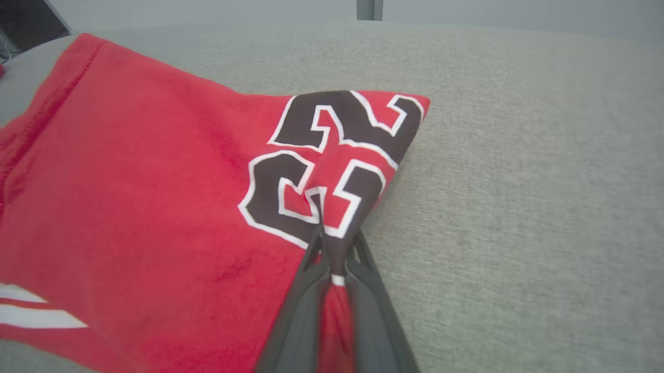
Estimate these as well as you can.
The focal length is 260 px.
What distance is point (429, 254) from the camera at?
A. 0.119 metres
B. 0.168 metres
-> A
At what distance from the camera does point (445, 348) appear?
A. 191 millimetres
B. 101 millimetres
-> B
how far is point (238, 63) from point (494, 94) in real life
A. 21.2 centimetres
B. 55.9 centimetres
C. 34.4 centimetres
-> A
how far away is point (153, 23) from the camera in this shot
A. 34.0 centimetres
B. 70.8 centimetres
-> B
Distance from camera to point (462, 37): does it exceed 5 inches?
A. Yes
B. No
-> A
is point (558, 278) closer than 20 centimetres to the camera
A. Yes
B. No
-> A
